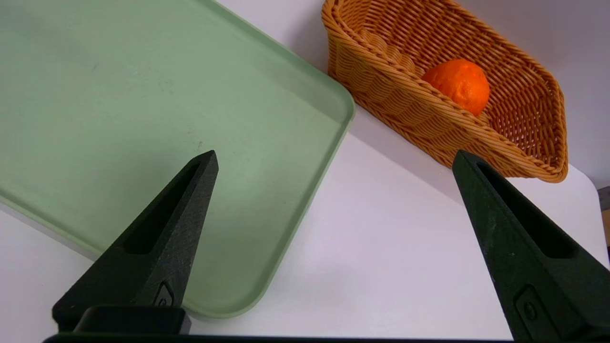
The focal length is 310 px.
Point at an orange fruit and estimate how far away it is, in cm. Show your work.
Location: (456, 76)
Edges: (439, 65), (488, 99)
Size in the image = √((488 − 439)² + (99 − 65)²) = 60 px
Real size ≈ 6.3 cm
Depth = focal length × real size ÷ size in the image = 310 × 6.3 ÷ 60 = 32.5 cm
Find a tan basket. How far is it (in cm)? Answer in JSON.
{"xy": [394, 37], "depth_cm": 42.1}
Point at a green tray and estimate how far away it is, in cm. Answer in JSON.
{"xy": [147, 82], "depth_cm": 27.7}
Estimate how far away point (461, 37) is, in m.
0.395
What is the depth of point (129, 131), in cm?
25.2
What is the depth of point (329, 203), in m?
0.292
